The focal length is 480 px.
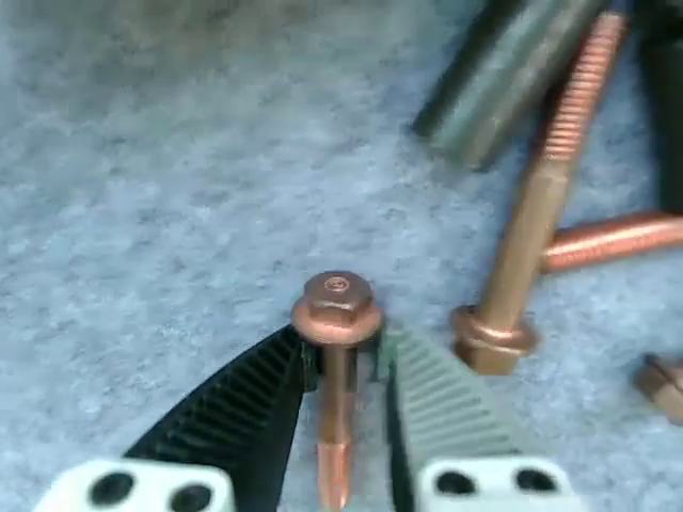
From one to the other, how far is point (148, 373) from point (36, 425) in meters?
0.036

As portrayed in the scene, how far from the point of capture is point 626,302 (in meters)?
0.111

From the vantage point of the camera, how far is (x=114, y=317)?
0.361ft

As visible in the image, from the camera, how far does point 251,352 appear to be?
0.348ft

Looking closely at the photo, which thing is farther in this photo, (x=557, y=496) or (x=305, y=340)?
(x=305, y=340)

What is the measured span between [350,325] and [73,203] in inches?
2.45

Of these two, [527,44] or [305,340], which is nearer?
[527,44]

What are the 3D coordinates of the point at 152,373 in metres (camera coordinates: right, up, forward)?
(-0.044, -0.030, 0.118)

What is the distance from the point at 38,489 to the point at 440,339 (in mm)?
119

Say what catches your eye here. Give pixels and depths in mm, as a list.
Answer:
- copper bolt [336,321]: 103 mm

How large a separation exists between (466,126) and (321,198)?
3.1cm

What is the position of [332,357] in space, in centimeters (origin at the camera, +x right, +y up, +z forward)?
(0.0, -2.4, 10.9)

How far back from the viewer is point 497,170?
99mm

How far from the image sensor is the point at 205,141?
0.303ft

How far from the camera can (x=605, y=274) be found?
109 millimetres

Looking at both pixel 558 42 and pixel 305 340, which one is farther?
pixel 305 340

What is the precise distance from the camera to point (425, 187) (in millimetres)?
98

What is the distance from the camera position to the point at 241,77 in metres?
0.087
